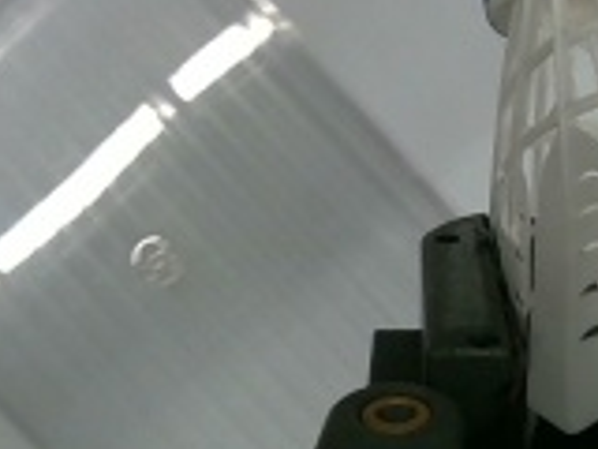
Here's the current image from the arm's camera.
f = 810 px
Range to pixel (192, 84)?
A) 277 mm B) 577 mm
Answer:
A) 277 mm
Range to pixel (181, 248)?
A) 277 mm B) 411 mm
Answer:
A) 277 mm
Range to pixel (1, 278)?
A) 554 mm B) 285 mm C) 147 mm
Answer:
B) 285 mm
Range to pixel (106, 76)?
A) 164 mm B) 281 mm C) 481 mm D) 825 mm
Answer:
B) 281 mm
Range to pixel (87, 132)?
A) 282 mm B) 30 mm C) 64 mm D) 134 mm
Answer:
A) 282 mm
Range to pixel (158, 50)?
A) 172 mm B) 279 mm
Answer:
B) 279 mm
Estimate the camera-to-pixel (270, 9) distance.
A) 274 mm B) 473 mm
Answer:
A) 274 mm
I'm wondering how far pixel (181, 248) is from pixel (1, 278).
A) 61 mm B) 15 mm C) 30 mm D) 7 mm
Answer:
A) 61 mm
